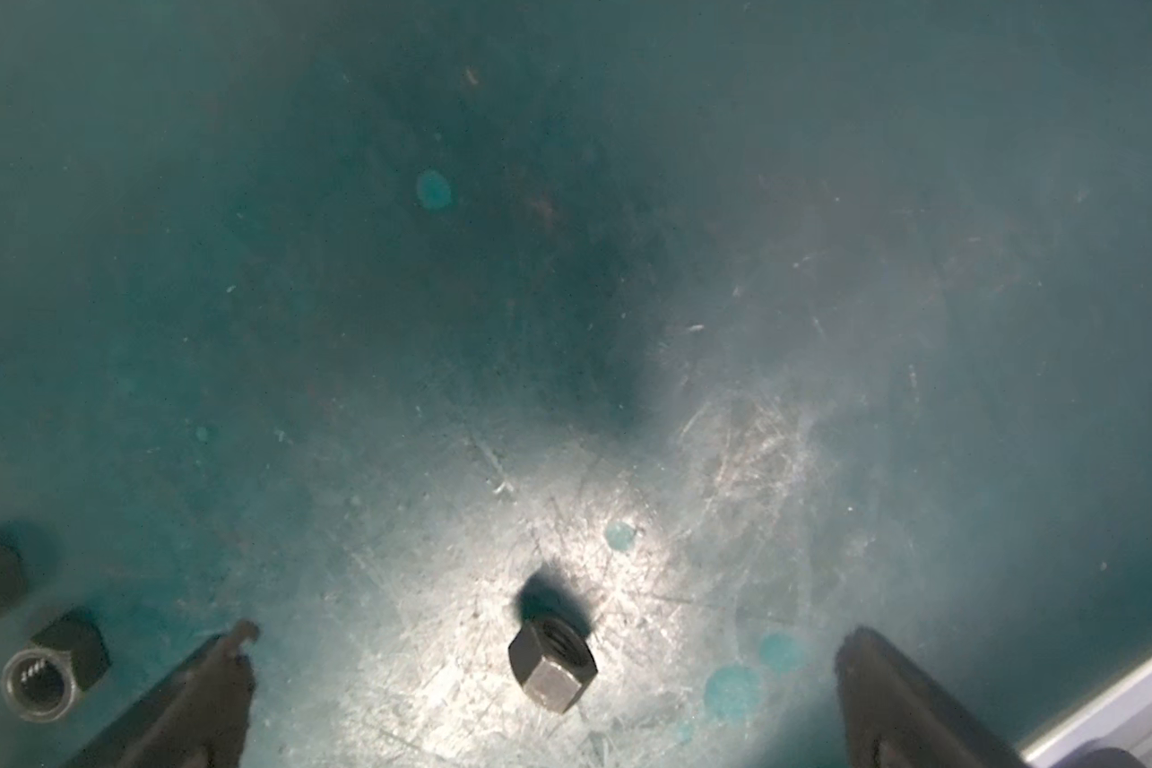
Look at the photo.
**In a copy of this image mirrored left-to-right, is the dark nut near (554,664) to the right or left of the black nut near (58,664)?**
left

**A person stands opposite the camera, facing it. Is 'reach left from the dark nut near (554,664)' the right advice for getting the black nut near (58,664)?**
no

